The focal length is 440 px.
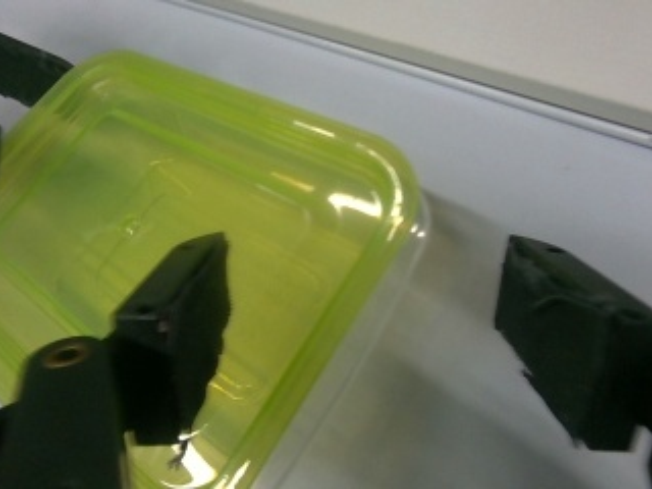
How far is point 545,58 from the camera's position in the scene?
0.535ft

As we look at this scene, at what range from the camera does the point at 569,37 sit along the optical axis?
164 mm

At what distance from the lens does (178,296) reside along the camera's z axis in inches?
2.76

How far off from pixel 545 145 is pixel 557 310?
4.00 inches

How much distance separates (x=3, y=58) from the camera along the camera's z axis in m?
0.185

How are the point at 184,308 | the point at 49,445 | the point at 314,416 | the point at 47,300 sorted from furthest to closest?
the point at 47,300 > the point at 314,416 > the point at 184,308 > the point at 49,445

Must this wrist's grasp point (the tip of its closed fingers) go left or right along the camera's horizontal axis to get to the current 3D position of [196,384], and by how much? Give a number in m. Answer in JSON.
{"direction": "left", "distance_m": 0.029}

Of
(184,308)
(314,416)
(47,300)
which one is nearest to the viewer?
(184,308)

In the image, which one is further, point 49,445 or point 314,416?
point 314,416

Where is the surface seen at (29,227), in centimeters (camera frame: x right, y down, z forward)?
(-13.9, -0.8, 20.4)

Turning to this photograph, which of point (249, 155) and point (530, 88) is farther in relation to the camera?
point (249, 155)

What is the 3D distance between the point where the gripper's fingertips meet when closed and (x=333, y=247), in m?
0.053

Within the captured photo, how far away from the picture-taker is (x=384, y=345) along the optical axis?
0.478 ft

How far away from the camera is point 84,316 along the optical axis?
0.581 feet

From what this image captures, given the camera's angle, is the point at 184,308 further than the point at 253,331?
No

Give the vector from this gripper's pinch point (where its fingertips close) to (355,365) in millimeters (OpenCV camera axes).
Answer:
(3, 33, 33)

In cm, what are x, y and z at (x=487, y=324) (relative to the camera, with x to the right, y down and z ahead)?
(5.1, 2.6, 14.1)

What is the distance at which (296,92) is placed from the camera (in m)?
0.206

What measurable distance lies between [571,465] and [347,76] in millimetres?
169

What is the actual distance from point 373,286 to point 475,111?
0.272 feet

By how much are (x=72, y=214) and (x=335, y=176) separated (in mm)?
124

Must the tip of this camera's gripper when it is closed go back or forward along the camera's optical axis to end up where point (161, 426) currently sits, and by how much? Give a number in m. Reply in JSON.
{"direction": "back", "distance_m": 0.044}

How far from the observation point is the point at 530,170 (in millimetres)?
160

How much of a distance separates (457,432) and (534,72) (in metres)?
0.128

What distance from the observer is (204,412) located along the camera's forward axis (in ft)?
0.492

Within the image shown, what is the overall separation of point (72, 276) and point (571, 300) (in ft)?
0.615

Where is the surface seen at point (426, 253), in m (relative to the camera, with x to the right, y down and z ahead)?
(0.035, 0.003, 0.156)
